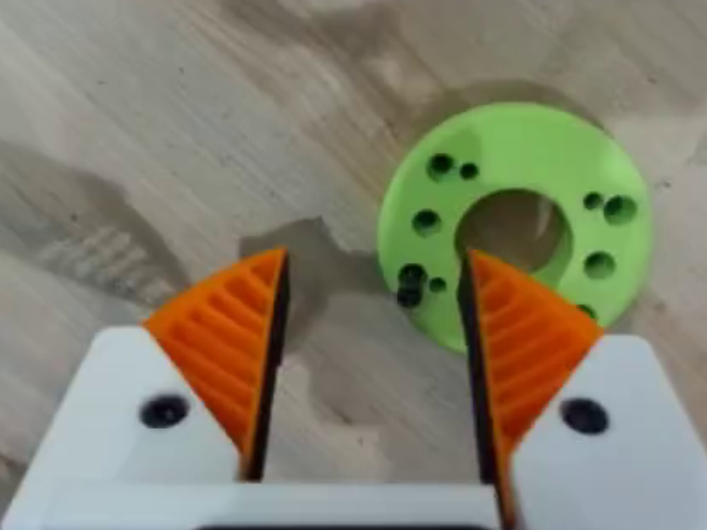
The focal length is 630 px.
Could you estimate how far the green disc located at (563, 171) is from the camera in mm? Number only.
196
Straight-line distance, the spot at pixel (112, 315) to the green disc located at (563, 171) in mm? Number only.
179
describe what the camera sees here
A gripper with white and orange fingers is open above a wood-look surface, with a green ring that has several holes in it near the right finger.
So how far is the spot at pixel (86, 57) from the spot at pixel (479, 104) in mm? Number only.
138
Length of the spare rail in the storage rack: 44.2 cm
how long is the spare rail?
The spare rail is 44.2 cm long.
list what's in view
green ring, two gripper fingers, wood-look surface
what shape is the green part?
It's a round, flat ring with a large hole in the middle.
